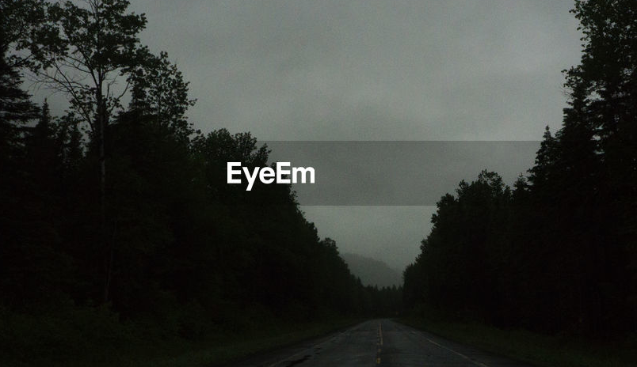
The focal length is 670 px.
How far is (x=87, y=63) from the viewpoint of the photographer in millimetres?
31233

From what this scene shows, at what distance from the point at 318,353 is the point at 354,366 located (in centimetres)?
718

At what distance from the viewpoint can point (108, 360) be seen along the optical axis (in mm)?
25180

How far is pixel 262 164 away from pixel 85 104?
133ft

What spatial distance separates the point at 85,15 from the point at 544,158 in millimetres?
35274

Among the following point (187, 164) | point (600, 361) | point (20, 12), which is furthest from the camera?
point (187, 164)

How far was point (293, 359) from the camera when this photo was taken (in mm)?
26749

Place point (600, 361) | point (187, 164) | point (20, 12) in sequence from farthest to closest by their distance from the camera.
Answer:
point (187, 164), point (20, 12), point (600, 361)

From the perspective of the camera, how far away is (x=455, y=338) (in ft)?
155

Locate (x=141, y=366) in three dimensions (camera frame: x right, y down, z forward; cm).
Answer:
(-565, 587, 2205)

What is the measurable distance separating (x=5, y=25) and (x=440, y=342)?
29.0m

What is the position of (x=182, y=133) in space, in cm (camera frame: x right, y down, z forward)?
(-875, -326, 4411)

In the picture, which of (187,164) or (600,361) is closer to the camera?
(600,361)

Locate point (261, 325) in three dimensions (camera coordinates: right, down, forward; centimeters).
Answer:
(-491, 1227, 5875)

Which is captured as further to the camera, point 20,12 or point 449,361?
point 20,12

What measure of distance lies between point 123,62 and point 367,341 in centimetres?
2183

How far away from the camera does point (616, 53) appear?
2732cm

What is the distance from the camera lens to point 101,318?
29.4 m

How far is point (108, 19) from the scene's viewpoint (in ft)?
103

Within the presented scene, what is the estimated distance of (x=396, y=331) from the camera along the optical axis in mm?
62904

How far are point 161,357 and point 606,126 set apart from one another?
25028 millimetres

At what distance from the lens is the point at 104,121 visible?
31836mm
